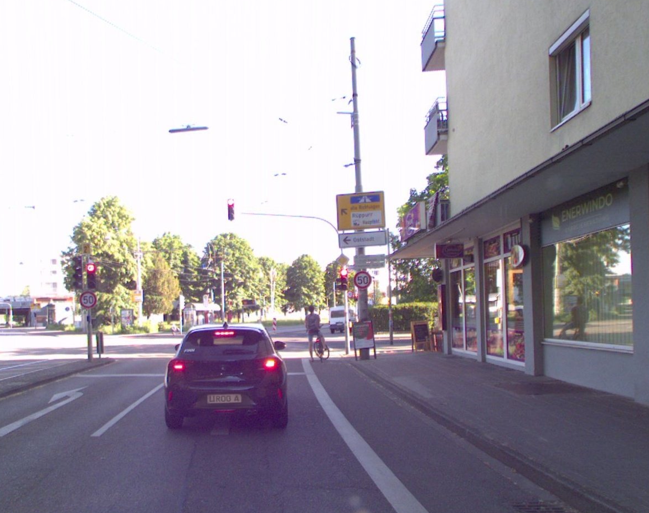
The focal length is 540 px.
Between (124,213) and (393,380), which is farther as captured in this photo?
(124,213)

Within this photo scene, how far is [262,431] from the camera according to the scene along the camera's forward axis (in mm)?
6838

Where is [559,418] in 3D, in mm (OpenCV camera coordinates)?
(2820, 2004, 7051)

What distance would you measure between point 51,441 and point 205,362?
2.15 m

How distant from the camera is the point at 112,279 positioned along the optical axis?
188 ft

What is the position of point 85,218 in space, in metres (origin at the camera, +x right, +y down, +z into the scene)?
(-25.98, -4.16, 55.15)

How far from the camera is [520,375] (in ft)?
36.7

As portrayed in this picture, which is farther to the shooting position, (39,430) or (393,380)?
(393,380)

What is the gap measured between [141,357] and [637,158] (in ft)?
54.2

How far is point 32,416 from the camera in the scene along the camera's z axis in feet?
24.6

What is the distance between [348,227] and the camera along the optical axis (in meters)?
18.1

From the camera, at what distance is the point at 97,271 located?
181ft

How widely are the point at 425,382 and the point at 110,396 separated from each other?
20.2 ft

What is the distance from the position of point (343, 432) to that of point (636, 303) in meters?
4.44

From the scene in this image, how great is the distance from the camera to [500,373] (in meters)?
11.7

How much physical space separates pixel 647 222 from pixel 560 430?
3203 millimetres

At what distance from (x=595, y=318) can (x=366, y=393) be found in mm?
4254

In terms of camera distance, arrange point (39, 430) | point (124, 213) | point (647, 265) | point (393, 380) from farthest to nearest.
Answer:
point (124, 213), point (393, 380), point (647, 265), point (39, 430)

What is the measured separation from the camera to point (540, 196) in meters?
9.85

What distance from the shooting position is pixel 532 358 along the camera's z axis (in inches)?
448

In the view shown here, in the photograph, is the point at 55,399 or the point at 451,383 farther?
the point at 451,383

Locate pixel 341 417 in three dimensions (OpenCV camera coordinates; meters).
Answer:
(0.20, 2.36, 7.88)

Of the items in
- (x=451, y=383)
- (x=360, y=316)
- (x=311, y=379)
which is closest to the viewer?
(x=451, y=383)
